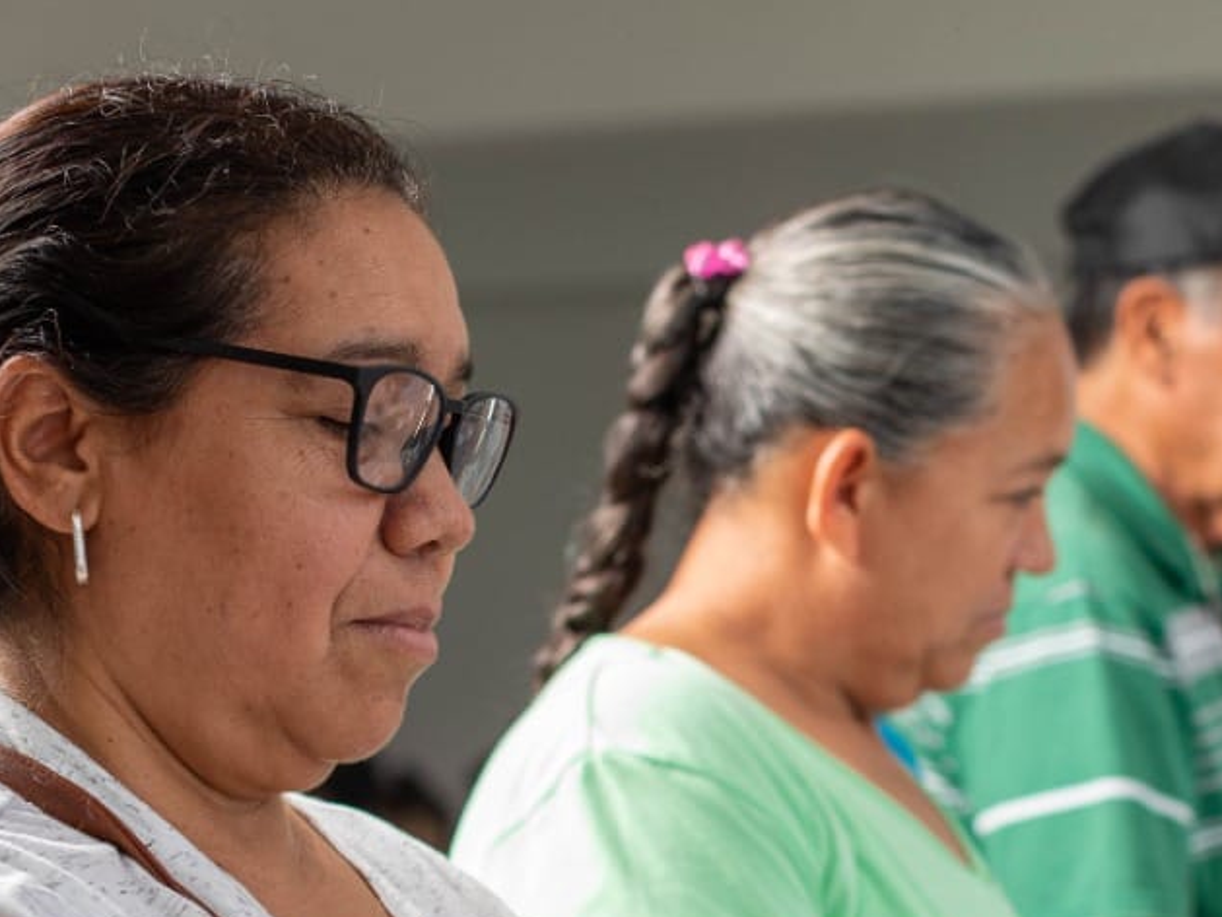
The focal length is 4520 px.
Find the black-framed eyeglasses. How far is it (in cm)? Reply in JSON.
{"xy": [399, 420], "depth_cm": 143.2}
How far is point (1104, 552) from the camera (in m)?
2.305
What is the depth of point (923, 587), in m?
1.944
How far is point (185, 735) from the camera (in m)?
1.436
